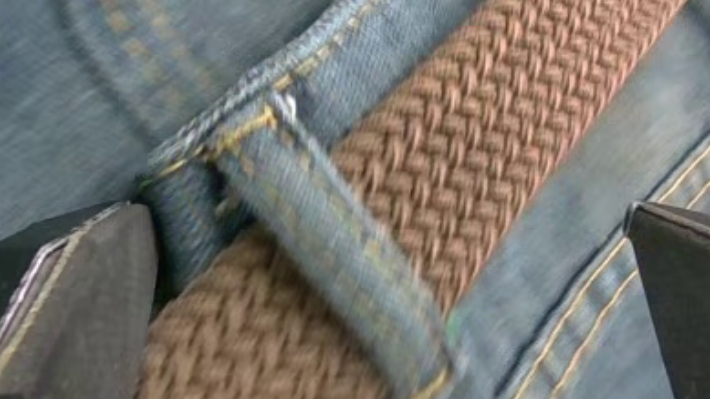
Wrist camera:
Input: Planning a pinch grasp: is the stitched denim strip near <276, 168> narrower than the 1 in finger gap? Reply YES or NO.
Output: YES
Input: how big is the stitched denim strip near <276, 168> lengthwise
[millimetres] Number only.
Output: 50
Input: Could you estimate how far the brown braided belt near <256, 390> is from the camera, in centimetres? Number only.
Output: 9.2
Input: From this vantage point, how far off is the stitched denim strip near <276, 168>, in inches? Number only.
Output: 3.8
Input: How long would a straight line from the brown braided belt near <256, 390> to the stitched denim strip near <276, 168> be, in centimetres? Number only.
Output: 2.9
